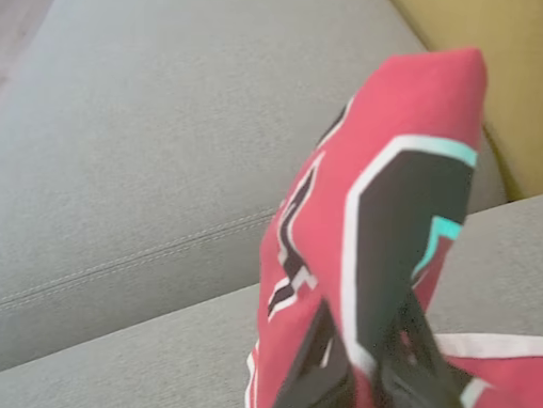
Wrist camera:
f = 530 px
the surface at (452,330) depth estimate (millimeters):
265
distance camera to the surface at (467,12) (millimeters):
486
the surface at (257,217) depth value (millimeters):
452
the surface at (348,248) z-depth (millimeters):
87
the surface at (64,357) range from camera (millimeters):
370
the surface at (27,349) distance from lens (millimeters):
484
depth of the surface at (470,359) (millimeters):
199
